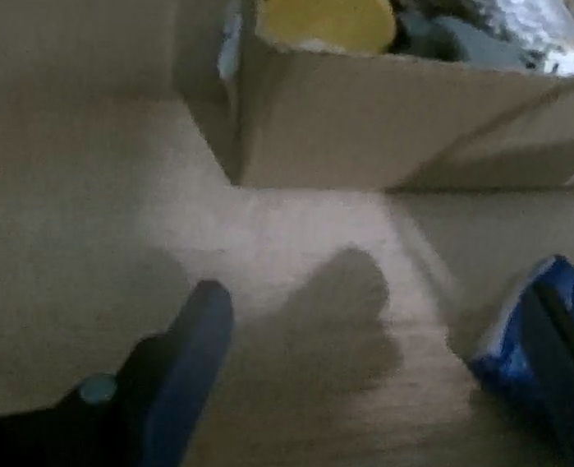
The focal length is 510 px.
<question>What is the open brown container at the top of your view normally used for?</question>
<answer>holding or storing things</answer>
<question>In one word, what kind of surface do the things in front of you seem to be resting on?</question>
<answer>table</answer>
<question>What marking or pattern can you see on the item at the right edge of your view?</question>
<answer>It is mostly blue with a pale, whitish edge.</answer>
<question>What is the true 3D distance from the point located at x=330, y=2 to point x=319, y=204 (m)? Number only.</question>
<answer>0.07</answer>
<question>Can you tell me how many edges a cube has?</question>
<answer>twelve edges</answer>
